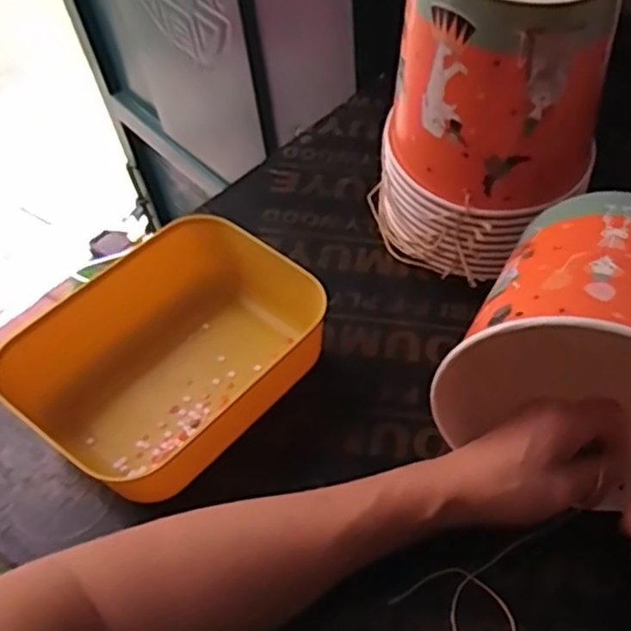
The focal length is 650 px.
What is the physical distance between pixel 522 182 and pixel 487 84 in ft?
0.24

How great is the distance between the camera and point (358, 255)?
55.4 centimetres

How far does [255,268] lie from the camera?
0.51 meters

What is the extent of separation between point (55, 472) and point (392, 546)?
0.23 metres

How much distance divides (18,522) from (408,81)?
38.6 cm

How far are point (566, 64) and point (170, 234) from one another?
0.28m

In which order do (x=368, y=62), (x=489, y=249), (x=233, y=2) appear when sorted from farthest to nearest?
(x=233, y=2), (x=368, y=62), (x=489, y=249)

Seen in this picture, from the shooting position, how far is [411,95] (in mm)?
480

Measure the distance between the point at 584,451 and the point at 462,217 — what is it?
7.96 inches

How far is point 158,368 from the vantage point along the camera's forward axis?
1.624 feet

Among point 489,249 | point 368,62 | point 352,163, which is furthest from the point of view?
point 368,62

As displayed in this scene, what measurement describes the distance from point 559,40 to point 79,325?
1.149ft

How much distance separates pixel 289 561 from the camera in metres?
0.34

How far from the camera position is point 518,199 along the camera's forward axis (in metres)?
0.48

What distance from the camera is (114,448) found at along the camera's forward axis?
0.46 meters

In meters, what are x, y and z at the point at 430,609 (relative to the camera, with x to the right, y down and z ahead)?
(0.068, 0.176, 0.363)

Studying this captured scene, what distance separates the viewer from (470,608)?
1.183 feet

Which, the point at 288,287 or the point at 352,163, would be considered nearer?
the point at 288,287

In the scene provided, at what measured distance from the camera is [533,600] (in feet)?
1.18

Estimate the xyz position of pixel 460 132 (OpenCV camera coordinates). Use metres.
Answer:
(0.098, -0.117, 0.453)

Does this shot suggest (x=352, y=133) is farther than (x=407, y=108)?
Yes

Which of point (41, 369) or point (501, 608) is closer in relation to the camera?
point (501, 608)

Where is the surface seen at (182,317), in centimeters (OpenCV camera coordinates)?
(-9.3, 0.6, 50.9)
